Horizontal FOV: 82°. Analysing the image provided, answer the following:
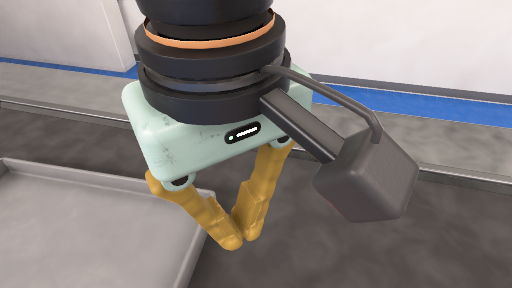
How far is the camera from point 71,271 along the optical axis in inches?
16.33

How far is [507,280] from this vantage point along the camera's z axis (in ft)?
1.317

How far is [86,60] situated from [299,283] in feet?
9.783

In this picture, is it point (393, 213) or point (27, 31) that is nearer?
point (393, 213)

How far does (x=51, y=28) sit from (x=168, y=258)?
9.744 feet

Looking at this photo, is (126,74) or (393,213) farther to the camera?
(126,74)

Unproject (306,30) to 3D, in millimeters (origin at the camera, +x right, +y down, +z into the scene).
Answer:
(382, -859, 2246)

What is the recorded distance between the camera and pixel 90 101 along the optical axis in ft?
2.562

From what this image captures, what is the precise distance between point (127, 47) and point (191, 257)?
106.56 inches

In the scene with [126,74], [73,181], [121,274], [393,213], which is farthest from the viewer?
[126,74]

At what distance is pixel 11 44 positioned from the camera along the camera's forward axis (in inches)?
112.04

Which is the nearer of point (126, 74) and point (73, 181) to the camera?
point (73, 181)

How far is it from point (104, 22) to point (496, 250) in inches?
109.20

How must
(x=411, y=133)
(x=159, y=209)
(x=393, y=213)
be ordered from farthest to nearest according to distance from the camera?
(x=411, y=133)
(x=159, y=209)
(x=393, y=213)

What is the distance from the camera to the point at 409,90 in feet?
7.651

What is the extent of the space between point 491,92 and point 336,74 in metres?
1.115

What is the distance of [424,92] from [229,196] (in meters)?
2.301

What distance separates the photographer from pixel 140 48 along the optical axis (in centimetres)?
11.2

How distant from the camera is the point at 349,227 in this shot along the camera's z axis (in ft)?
1.534

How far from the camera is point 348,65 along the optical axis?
2333 mm

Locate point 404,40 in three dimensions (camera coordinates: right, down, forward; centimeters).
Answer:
(105.5, -73.5, 210.8)

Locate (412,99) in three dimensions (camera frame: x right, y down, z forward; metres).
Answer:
(1.203, -0.342, 2.281)

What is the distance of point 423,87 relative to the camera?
228.7 cm
